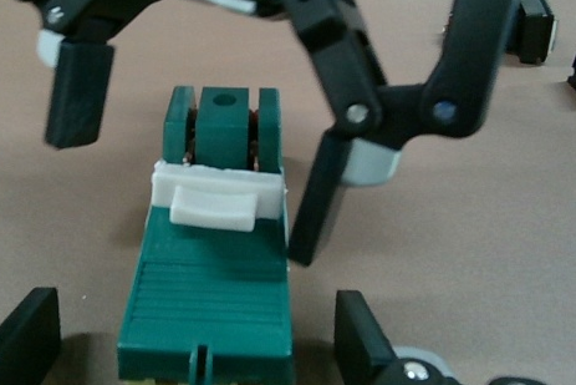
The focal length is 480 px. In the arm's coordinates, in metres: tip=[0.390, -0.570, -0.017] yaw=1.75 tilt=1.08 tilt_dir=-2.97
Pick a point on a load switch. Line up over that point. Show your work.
Load switch: pixel (212, 295)
Where the gripper would land: (196, 319)
Gap right in the image ~ 0.006 m
Gap up in the image ~ -0.020 m, ignoring height (the point only appears above the landing spot because of the viewpoint)
Image right, in the arm's axes = (cos(yaw), sin(yaw)) = (cos(1.75), sin(1.75)) = (-0.178, 0.984)
Image up, in the arm's axes = (-sin(yaw), cos(yaw)) = (-0.984, -0.178)
Move = gap right * image right + gap up * image up = 0.006 * (-0.178, 0.984) + (-0.020) * (-0.984, -0.178) = (0.019, 0.009) m
New position = tip + move = (0.390, -0.570) + (0.019, 0.009) = (0.409, -0.561) m
Distance to move = sqrt(0.019**2 + 0.009**2) = 0.021 m
Lined up before moving (within 0.02 m)? 0.021 >= 0.02, so no
